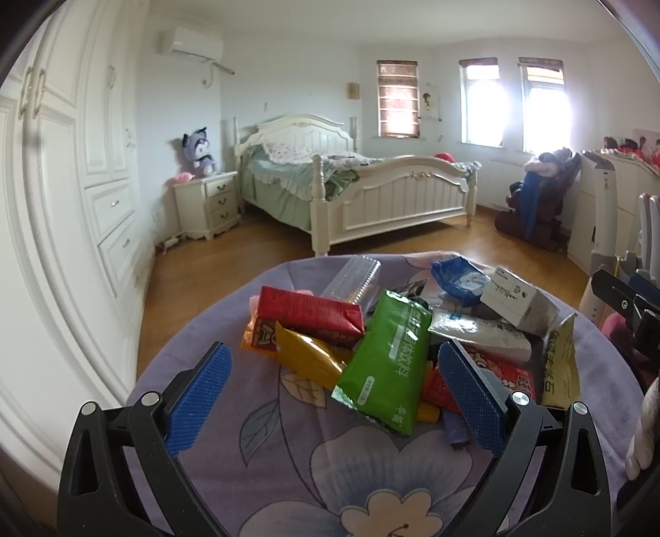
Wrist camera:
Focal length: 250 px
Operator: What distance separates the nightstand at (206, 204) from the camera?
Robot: 2137 millimeters.
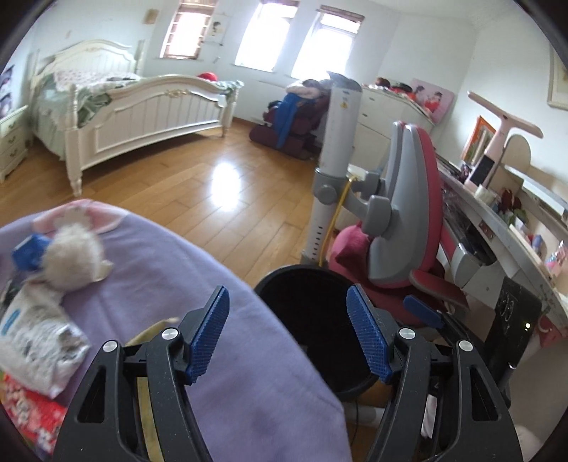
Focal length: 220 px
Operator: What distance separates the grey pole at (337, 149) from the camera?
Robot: 510 millimeters.
